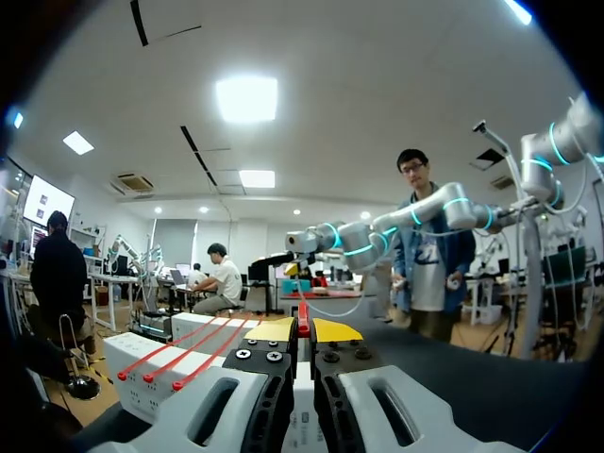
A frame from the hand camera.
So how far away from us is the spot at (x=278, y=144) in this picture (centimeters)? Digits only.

246.8

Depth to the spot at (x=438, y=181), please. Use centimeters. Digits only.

322.1

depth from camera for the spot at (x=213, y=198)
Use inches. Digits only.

151.0

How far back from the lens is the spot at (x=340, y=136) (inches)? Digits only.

90.7

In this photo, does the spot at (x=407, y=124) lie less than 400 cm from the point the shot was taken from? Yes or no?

Yes.

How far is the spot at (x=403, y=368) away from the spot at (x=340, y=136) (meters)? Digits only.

2.512

